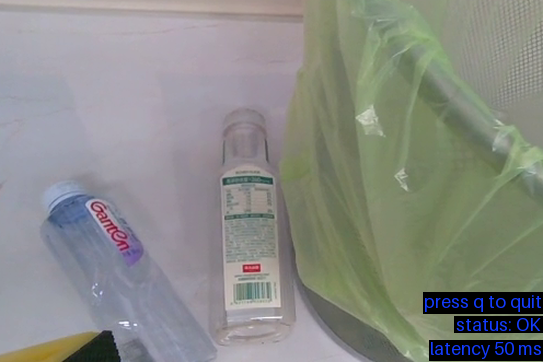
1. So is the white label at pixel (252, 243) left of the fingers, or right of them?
left
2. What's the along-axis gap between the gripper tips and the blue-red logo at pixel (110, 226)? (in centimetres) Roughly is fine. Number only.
20
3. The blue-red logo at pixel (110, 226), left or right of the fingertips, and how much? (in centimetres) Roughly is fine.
left by 16
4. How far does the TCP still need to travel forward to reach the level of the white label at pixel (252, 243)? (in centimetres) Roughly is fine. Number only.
19
